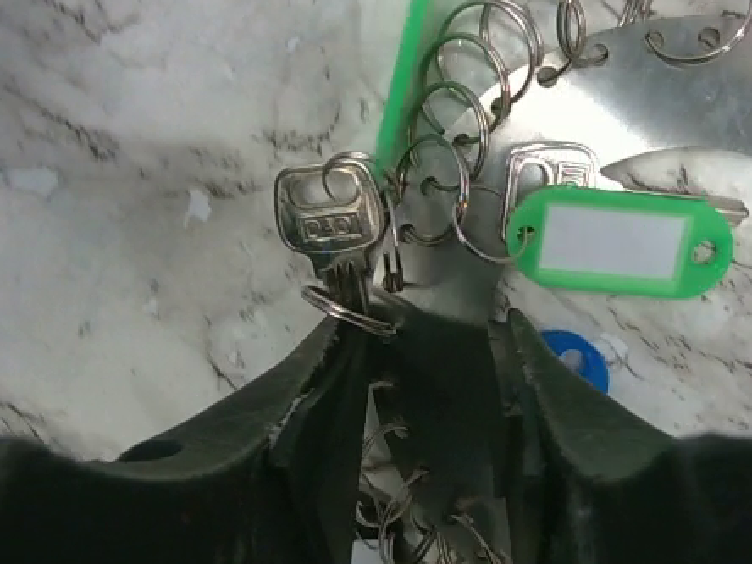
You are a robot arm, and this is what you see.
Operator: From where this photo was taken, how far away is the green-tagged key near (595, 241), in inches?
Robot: 5.6 in
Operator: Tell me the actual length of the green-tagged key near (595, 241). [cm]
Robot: 4.9 cm
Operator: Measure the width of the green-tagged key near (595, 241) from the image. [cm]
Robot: 2.2 cm
